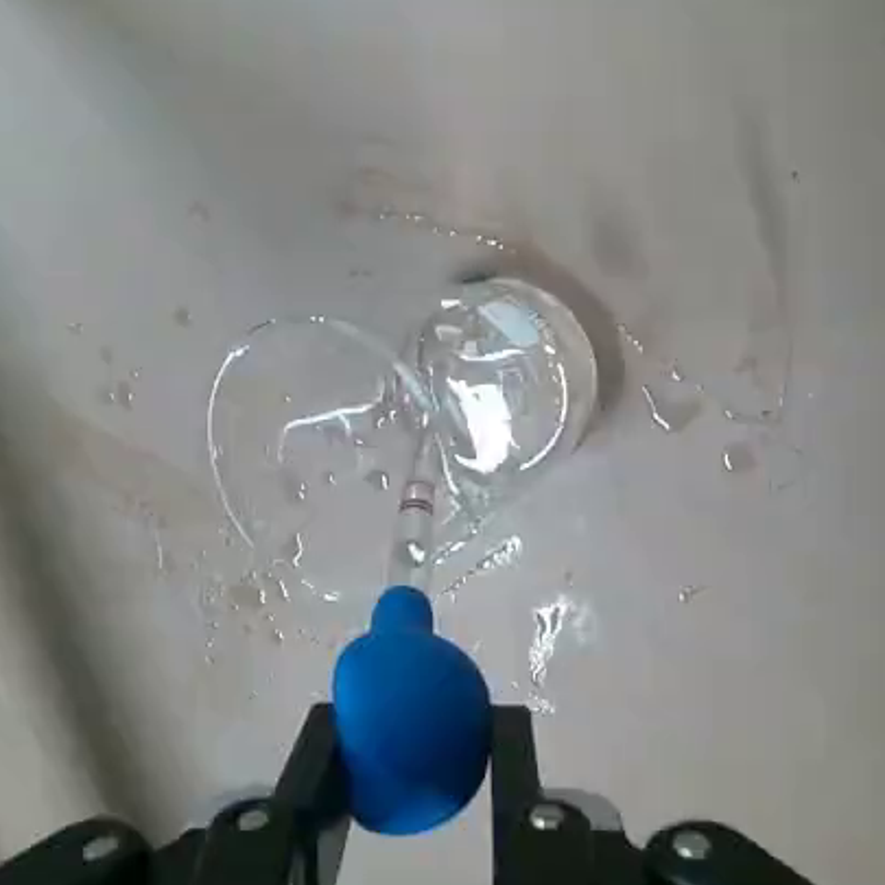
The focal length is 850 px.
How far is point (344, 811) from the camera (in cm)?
13.9
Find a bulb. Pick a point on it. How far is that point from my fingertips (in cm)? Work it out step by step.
Where the fingertips would meet: at (424, 745), depth ≈ 15.6 cm
Bulb: at (411, 720), depth ≈ 13.5 cm
Forward = object depth − fingertip depth = 13.5 − 15.6 = -2.1 cm
Right of the fingertips ≈ -0.1 cm
Down from the fingertips ≈ -1.1 cm
Distance = √(forward² + right² + down²) = √((-2.1)² + (-0.1)² + (-1.1)²) = 2.4 cm
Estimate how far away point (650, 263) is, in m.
0.309
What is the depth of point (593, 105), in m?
0.303
